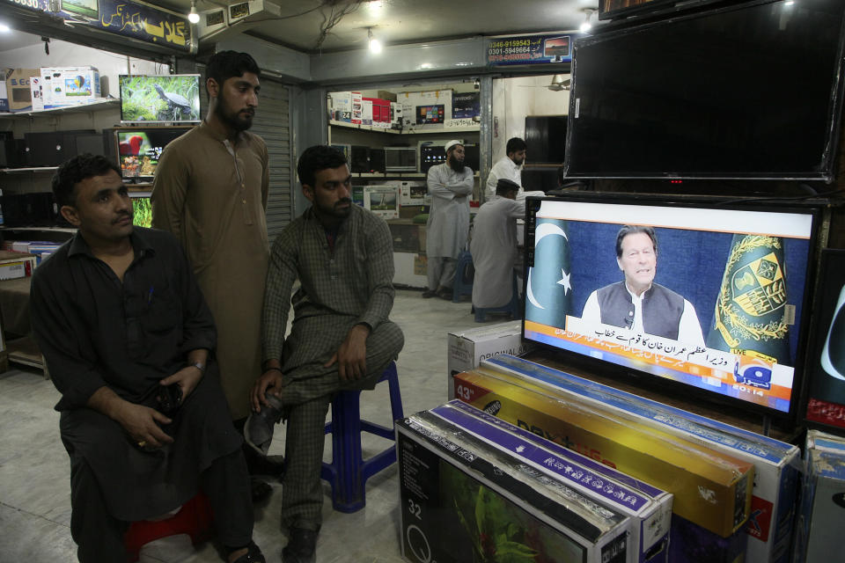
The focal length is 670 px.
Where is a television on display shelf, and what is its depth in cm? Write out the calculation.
Position in the image: (681, 292)
Endpoints: (525, 258), (805, 324)
Size in pixels = sqrt((805 - 525)^2 + (324 - 258)^2) = 288 px
True size: about 86.7 cm
Distance from the camera = focal length * true size / size in pixels = 670 * 86.7 / 288 = 201.7 cm
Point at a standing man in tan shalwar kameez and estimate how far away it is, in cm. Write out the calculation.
Position in the image: (225, 223)
Endpoints: (215, 54), (253, 498)
Size in pixels = sqrt((253 - 215)^2 + (498 - 54)^2) = 446 px
True size: about 164.0 cm
Distance from the camera = focal length * true size / size in pixels = 670 * 164.0 / 446 = 246.4 cm
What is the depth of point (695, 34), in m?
2.015
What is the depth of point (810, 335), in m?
1.767
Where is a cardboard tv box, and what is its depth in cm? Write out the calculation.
Position in the image: (623, 447)
Endpoints: (457, 376), (750, 505)
Size in pixels = sqrt((750 - 457)^2 + (505 - 376)^2) = 320 px
True size: about 87.3 cm
Distance from the camera = focal length * true size / size in pixels = 670 * 87.3 / 320 = 182.8 cm
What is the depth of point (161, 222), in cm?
244.3
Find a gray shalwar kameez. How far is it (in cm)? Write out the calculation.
Position in the image: (322, 334)
Endpoints: (293, 524), (354, 205)
Size in pixels = sqrt((354 - 293)^2 + (524 - 205)^2) = 325 px
True size: about 123.9 cm
Distance from the camera = focal length * true size / size in pixels = 670 * 123.9 / 325 = 255.4 cm
